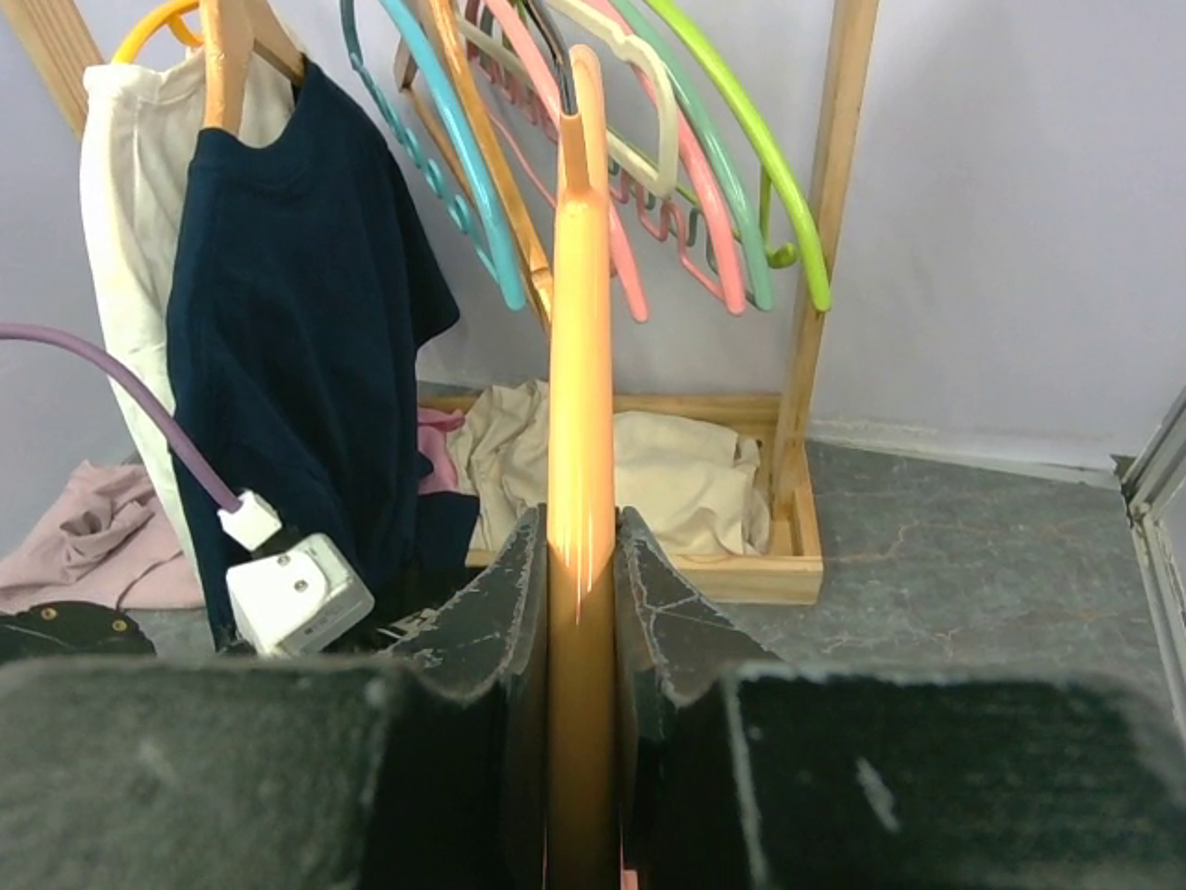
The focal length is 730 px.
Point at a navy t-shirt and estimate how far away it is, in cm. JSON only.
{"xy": [310, 292], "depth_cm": 47.1}
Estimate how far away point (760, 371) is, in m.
0.782
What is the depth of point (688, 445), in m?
0.748
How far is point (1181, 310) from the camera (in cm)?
62.5
